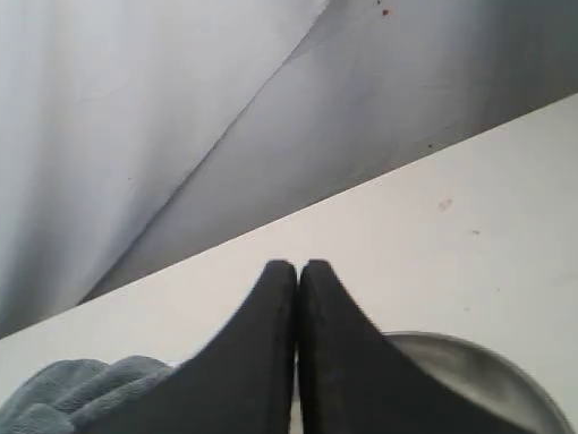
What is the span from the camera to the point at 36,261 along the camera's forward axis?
1089 mm

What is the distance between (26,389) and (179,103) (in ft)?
1.78

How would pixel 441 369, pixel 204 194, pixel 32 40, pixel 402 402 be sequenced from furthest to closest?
pixel 204 194
pixel 32 40
pixel 441 369
pixel 402 402

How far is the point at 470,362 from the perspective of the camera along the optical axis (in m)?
0.38

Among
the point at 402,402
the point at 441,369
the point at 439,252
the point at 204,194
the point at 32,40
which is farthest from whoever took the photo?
the point at 204,194

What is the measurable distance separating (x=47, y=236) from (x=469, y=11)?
83.9 centimetres

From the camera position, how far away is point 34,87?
928 millimetres

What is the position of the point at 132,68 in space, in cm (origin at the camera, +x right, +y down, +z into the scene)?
(-26.1, -24.7, 91.6)

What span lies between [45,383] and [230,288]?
20.3 cm

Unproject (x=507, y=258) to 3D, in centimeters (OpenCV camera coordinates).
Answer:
(17.8, 3.4, 46.2)

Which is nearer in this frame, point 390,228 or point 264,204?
point 390,228

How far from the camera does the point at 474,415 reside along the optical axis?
2.50 inches

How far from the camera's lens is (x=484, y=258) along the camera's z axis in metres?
0.47

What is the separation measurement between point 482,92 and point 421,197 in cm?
37.1

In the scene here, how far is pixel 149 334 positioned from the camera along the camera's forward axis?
2.085 feet

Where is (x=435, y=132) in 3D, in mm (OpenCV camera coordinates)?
(246, -142, 929)

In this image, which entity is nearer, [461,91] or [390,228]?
[390,228]

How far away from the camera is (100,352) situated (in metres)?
0.65

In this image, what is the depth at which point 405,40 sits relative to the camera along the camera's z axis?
2.836 feet

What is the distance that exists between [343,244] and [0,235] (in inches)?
29.21

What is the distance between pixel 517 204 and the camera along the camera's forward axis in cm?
52.0

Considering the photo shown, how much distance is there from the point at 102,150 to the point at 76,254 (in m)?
0.23

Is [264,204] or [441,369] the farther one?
[264,204]
